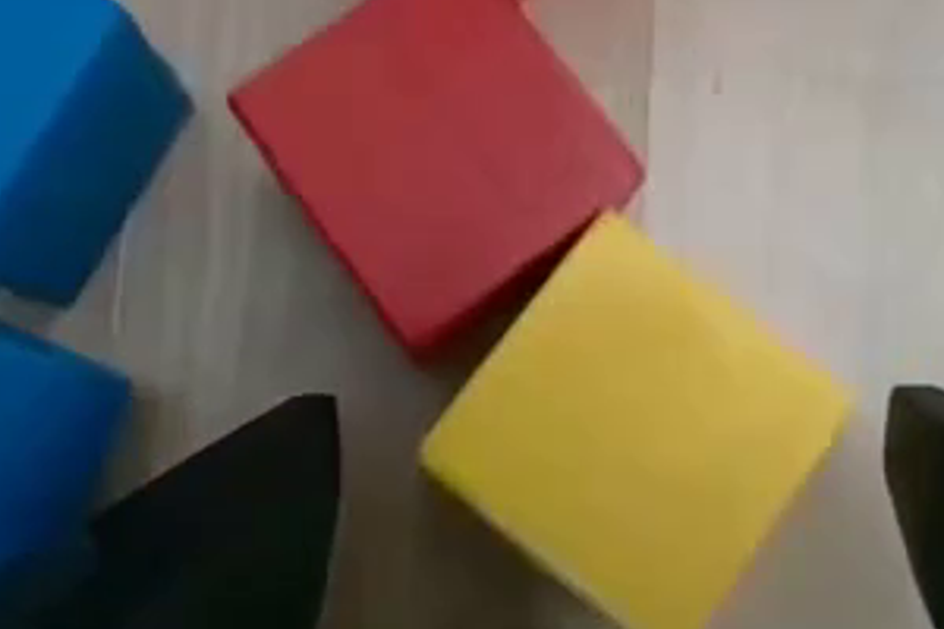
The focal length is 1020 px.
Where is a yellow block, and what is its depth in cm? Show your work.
Pixel: (634, 435)
Opposite edges: (509, 334), (766, 532)
Size in pixels = sqrt((766 - 509)^2 + (532 - 334)^2) = 324 px
Physical size: about 2.9 cm
Distance from the camera = focal length * physical size / size in pixels = 1020 * 2.9 / 324 = 9.1 cm
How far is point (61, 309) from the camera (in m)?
0.120
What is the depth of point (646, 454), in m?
0.091
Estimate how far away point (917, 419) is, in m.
0.097
